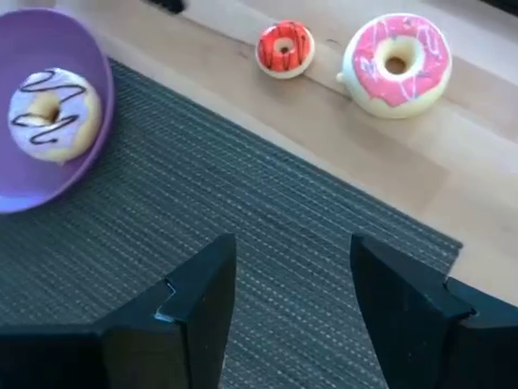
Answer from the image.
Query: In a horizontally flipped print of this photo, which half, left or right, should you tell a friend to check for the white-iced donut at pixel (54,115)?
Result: right
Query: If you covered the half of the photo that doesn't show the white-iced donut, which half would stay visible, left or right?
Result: left
